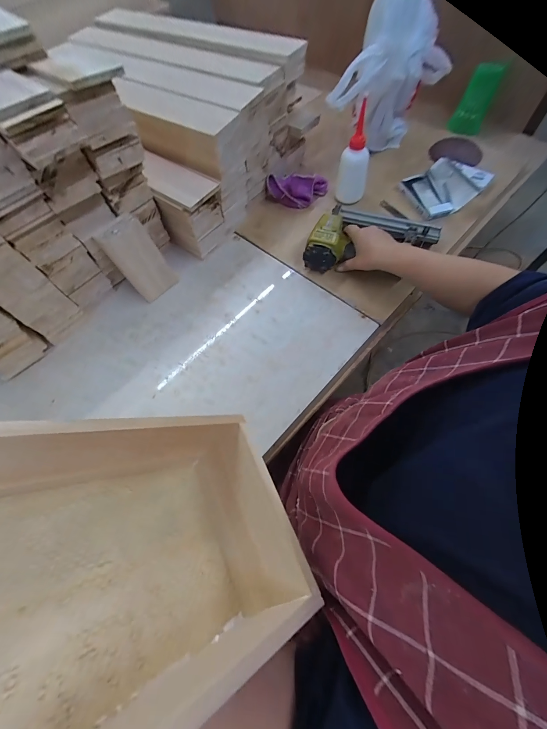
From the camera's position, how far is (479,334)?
0.856ft

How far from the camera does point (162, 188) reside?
19.97 inches

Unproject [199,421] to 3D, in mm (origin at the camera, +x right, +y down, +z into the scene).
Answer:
(-56, 43, 211)

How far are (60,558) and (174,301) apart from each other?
0.452m

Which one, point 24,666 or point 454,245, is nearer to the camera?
point 24,666

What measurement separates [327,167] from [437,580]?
0.876 metres

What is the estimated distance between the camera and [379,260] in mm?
465

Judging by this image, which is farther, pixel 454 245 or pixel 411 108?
pixel 411 108

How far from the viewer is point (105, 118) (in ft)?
1.251

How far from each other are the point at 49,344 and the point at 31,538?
0.454 meters

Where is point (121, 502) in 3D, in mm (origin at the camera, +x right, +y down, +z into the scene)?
(-114, 104, 211)

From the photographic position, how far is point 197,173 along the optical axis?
0.519 metres

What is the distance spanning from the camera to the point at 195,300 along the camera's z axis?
554 millimetres

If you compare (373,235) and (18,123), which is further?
(373,235)

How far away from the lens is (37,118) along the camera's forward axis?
0.322 meters

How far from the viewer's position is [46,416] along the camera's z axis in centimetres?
45.9

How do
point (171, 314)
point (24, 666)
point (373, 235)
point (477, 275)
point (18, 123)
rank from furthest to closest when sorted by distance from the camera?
point (171, 314) → point (373, 235) → point (477, 275) → point (18, 123) → point (24, 666)

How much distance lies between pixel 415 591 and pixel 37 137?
22.29 inches

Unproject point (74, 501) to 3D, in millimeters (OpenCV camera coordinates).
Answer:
(-137, 94, 193)

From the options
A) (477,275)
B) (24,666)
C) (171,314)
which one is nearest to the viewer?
(24,666)

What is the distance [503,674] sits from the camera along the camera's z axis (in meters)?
0.111

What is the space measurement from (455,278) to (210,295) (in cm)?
42.3
